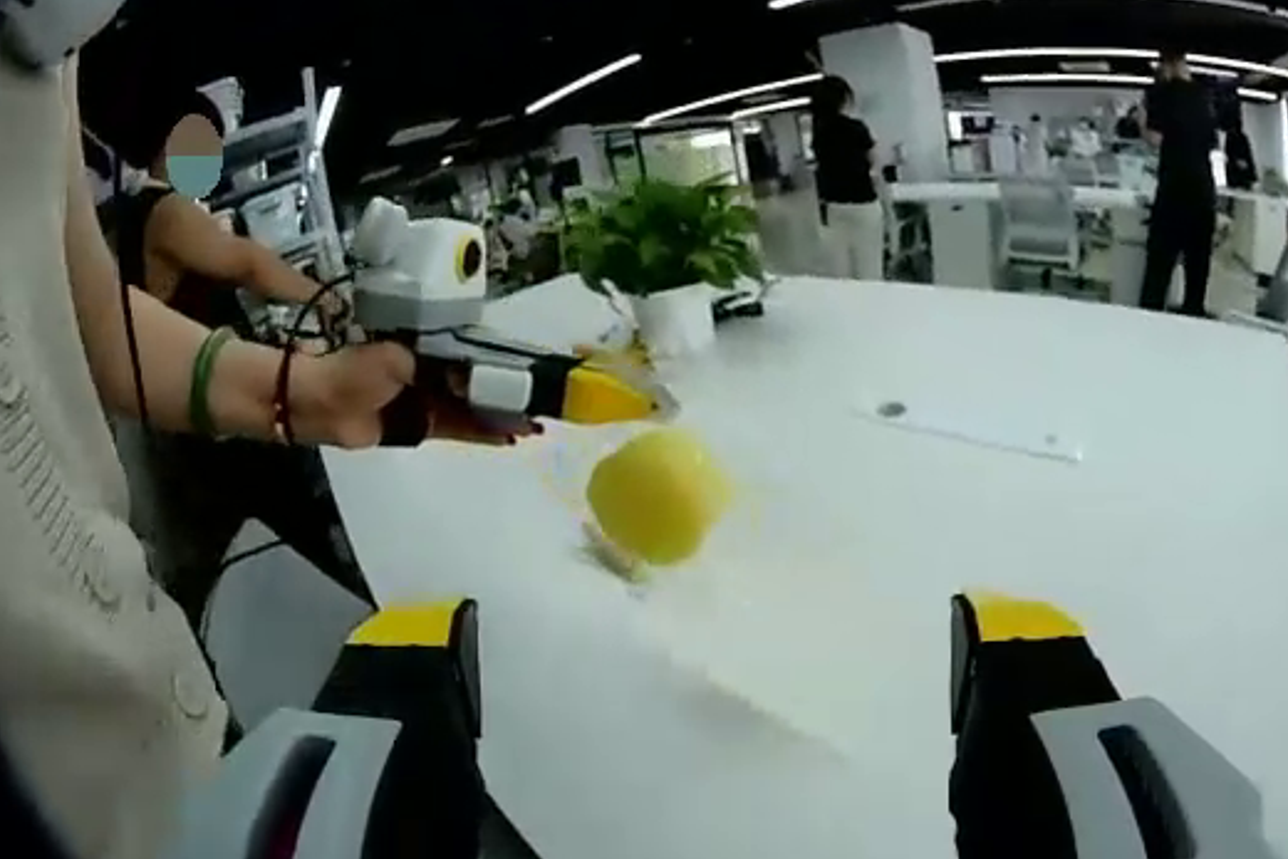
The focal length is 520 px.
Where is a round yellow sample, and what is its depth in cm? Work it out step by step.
Location: (655, 496)
Endpoints: (622, 448), (697, 547)
Apparent span = sqrt((697 - 622)**2 + (547 - 448)**2) = 124 px
True span ~ 7.0 cm
Distance = focal length * true span / apparent span = 520 * 7.0 / 124 = 29.4 cm
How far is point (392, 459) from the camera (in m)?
0.749
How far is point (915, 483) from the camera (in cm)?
50.4
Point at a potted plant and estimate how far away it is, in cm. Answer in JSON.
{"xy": [662, 261], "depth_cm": 85.0}
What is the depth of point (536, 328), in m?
1.378
